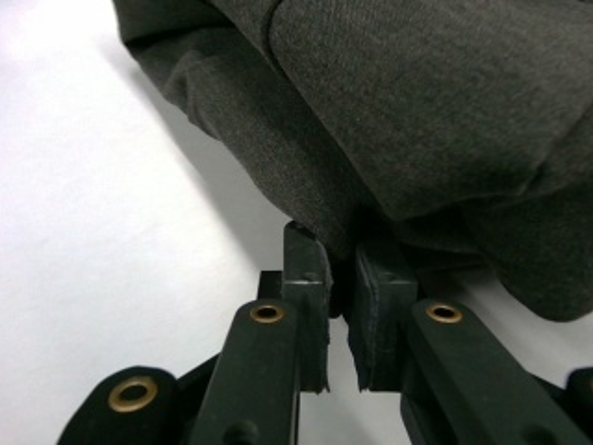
Between the garment near (x=462, y=112) and the point at (x=302, y=230), the one that lies farther from the camera is the point at (x=302, y=230).
Between the point at (x=199, y=271) and the point at (x=364, y=65), the one that lies farther from the camera is the point at (x=199, y=271).
Between the point at (x=234, y=145) and the point at (x=354, y=38), the one that lies farther from the camera is the point at (x=234, y=145).
